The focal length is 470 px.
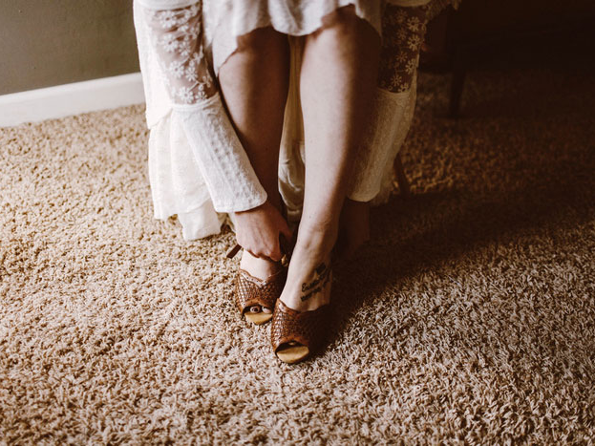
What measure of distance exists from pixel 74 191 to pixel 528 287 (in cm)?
100

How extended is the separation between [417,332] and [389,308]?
0.07m

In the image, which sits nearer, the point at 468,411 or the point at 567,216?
the point at 468,411

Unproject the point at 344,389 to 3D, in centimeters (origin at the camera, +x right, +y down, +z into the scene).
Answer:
(7, 26, 73)

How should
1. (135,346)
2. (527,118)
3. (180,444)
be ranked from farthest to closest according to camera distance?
1. (527,118)
2. (135,346)
3. (180,444)

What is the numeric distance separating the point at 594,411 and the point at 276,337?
19.4 inches

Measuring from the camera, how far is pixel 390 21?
2.29ft

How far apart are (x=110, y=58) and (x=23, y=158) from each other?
37cm

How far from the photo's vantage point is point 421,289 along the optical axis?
89 cm

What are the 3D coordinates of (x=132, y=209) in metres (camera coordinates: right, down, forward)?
(-0.37, -0.03, 1.04)

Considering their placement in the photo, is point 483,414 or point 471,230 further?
point 471,230

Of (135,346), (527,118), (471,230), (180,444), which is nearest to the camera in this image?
(180,444)

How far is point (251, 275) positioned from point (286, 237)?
0.31 feet

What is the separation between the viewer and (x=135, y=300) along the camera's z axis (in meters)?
0.85

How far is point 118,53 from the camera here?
1.31m

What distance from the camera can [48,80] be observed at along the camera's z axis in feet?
4.24

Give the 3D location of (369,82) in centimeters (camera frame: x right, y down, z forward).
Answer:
(10, -20, 67)

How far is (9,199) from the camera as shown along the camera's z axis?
1053 mm

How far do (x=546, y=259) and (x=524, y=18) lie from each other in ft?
2.31

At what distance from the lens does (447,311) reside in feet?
2.78

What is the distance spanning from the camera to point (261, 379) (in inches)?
29.1

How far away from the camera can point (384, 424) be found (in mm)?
684

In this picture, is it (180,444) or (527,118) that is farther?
(527,118)
